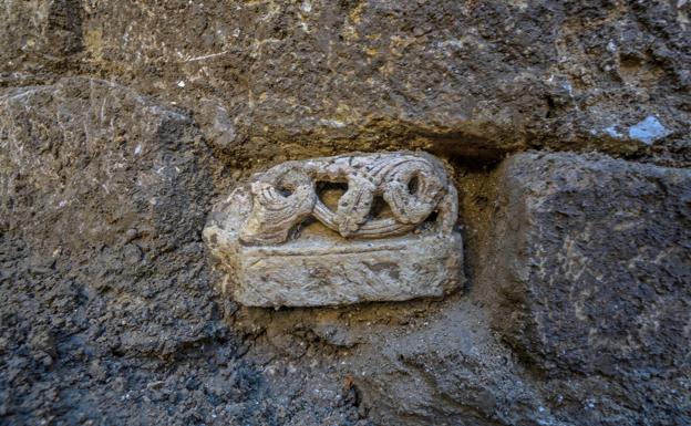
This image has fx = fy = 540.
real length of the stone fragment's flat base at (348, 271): 22 cm.
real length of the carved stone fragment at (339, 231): 24 cm.
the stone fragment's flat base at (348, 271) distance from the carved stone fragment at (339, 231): 4 cm.
